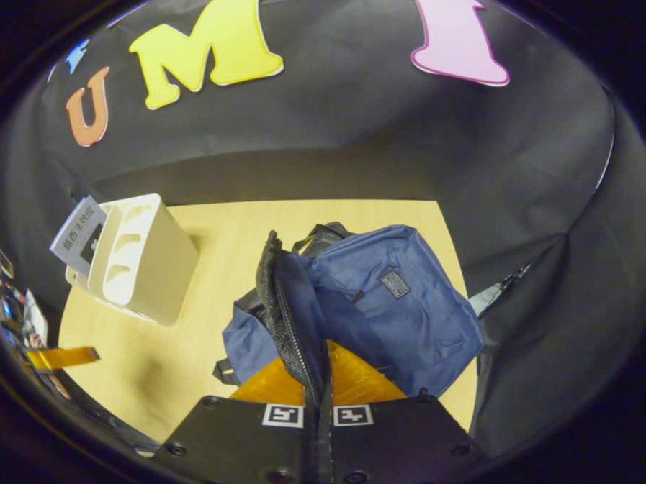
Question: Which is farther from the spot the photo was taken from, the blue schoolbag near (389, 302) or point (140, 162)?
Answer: point (140, 162)

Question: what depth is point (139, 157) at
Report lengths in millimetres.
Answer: 478 mm

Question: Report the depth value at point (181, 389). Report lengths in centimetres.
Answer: 31.1 cm

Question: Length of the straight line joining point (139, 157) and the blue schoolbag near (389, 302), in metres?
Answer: 0.741 m

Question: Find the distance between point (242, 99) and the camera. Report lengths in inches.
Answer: 14.0 in

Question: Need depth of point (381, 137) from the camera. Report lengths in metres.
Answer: 0.393 m

